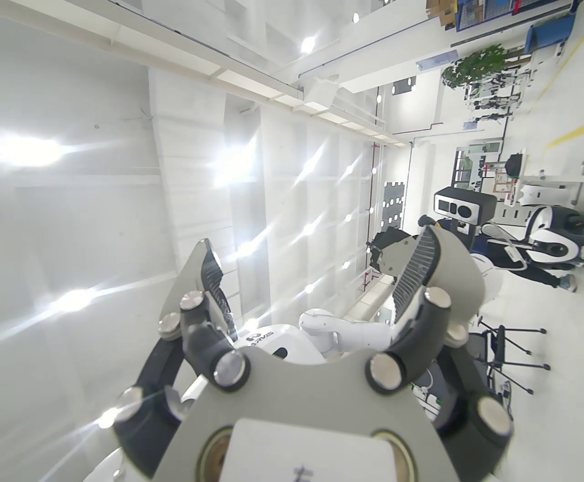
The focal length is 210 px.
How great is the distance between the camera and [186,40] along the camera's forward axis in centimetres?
282.3

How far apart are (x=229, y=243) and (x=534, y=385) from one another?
4.890 metres

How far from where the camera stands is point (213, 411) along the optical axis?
5.2 centimetres

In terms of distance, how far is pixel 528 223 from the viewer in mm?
2366

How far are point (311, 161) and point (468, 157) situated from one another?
4175mm

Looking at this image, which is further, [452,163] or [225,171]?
[452,163]

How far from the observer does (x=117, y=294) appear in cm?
309.3

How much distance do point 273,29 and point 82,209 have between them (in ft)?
14.797

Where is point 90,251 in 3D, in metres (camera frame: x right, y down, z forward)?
(-3.111, 0.373, 2.881)

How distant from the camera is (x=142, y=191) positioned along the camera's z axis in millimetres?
3205

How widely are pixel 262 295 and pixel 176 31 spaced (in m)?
4.883

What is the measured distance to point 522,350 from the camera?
2.759 meters

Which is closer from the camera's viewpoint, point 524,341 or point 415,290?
point 415,290

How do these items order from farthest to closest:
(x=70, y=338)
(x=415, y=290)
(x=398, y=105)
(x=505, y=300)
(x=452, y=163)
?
(x=398, y=105) → (x=452, y=163) → (x=505, y=300) → (x=70, y=338) → (x=415, y=290)

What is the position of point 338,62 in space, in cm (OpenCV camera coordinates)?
(66.6, -379.7, 474.1)

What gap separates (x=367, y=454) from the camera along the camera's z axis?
0.045 meters

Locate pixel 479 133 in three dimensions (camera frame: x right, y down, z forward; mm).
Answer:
(4353, -2370, 5223)

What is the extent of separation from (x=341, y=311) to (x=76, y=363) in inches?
240.31

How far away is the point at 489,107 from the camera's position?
4.778 m

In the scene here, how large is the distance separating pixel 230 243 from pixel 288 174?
6.924 feet

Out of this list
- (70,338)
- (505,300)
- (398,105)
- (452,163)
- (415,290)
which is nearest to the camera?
(415,290)

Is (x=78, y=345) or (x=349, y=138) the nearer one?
(x=78, y=345)

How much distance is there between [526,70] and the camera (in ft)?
12.457
